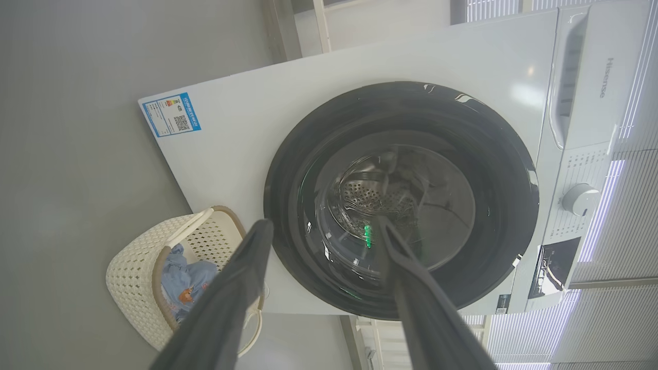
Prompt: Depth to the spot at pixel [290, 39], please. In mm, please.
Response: 1107 mm

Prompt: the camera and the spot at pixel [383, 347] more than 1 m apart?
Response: yes

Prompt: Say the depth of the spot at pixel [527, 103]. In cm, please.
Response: 37.3 cm

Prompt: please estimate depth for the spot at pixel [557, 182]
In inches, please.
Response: 16.7 in

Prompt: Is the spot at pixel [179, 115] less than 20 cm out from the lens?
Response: no

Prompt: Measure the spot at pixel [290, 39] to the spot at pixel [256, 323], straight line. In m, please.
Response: 1.129 m

